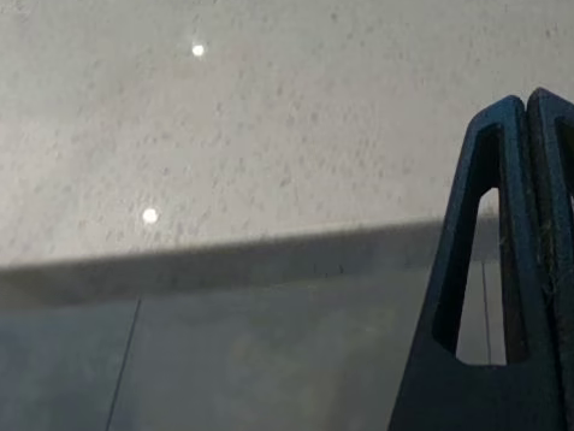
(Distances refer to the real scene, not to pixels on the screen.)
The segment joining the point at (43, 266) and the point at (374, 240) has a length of 15.2cm.
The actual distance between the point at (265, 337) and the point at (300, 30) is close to 90.5cm.
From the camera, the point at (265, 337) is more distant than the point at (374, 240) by 94.5cm.
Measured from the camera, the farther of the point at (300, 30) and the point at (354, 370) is the point at (354, 370).
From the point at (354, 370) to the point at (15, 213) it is 86.7cm.
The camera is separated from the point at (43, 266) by 38.5cm.
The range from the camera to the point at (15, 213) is 40.7cm.
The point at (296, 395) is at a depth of 121.4cm.
